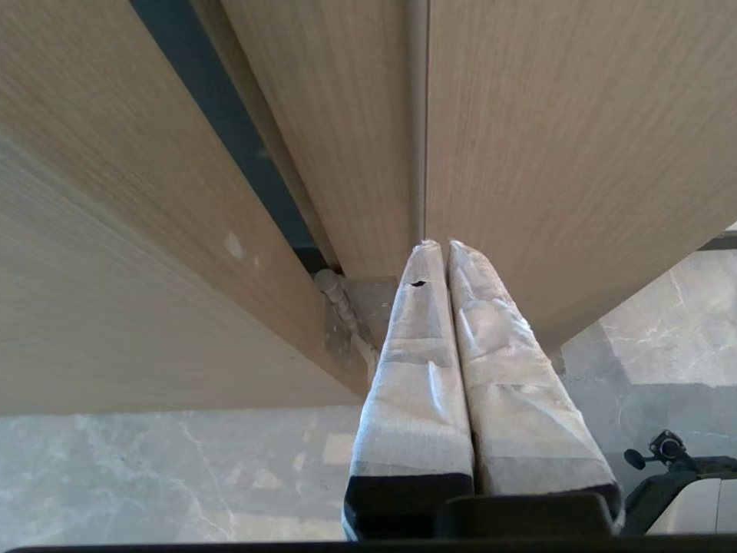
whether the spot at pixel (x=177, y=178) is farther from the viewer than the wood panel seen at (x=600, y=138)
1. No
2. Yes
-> 1
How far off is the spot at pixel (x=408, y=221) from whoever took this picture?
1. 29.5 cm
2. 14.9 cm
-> 1
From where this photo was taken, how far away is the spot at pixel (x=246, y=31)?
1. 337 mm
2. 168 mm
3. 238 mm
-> 2
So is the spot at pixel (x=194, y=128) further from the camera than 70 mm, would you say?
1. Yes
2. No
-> 1
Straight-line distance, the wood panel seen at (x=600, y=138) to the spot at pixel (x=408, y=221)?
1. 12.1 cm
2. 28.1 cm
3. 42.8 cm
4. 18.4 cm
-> 1
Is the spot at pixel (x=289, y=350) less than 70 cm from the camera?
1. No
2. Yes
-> 2
